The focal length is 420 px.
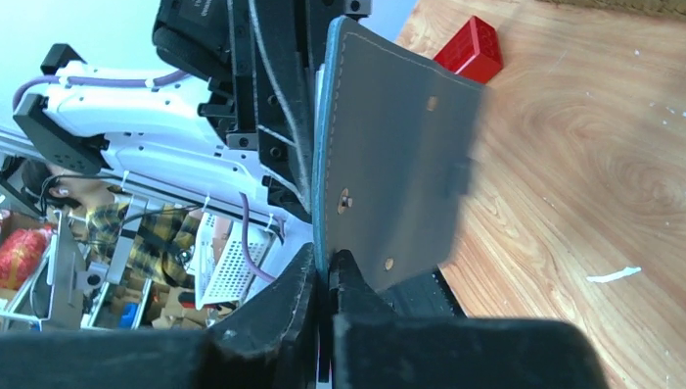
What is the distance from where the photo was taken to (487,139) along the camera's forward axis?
0.412 m

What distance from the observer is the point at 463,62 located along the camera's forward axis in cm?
45.8

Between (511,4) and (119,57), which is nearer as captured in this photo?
(511,4)

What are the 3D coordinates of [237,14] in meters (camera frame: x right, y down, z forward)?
(-0.056, -0.096, 0.225)

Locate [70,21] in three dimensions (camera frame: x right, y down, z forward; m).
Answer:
(-0.431, -0.274, 0.665)

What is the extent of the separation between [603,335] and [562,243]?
0.069 m

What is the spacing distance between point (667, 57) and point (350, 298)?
303mm

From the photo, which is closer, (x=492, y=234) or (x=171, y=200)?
(x=492, y=234)

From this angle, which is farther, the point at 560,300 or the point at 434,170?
the point at 560,300

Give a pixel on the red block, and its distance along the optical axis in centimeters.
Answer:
(469, 50), 44.9 centimeters

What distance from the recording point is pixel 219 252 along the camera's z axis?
3.447 feet

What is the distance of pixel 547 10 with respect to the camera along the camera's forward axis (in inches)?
15.68

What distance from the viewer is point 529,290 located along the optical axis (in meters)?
0.311

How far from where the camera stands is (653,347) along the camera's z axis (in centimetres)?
22.7

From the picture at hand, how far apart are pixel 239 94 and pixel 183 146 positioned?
0.266 m

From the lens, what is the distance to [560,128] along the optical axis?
0.337m

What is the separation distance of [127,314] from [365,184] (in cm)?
475.6

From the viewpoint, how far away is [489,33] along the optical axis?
1.469 feet
